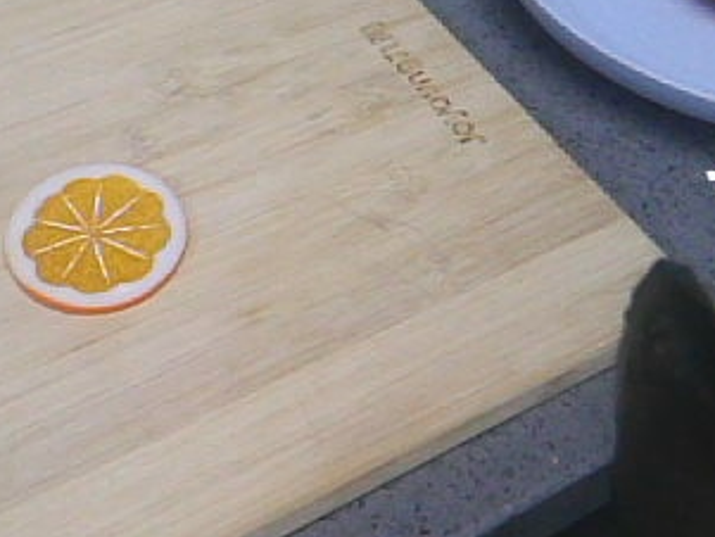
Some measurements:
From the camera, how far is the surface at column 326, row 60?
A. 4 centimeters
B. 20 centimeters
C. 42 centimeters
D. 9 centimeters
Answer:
C
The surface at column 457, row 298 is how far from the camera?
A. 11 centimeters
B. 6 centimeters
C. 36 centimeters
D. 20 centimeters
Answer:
C
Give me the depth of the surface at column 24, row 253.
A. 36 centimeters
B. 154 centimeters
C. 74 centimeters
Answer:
A
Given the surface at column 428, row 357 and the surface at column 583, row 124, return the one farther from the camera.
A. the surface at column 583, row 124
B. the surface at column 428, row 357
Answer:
A
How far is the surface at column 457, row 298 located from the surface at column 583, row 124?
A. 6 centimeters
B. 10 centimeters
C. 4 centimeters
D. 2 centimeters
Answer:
B
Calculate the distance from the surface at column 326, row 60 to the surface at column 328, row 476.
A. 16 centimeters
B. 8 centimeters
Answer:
A
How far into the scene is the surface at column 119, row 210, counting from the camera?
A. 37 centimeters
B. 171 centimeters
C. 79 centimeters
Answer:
A
